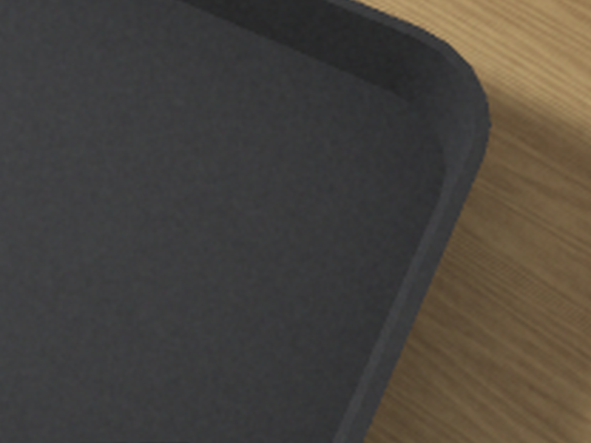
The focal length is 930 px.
Input: Between the tray at (x=4, y=228) and the spot at pixel (x=561, y=75), what's the distance?
Output: 24.1 centimetres
Input: I want to know how far the tray at (x=4, y=228) is from the camera.
Output: 35.9 centimetres
Input: Quick check: how far is the spot at pixel (x=325, y=359) from the spot at pixel (x=558, y=407)?
Output: 8.4 centimetres
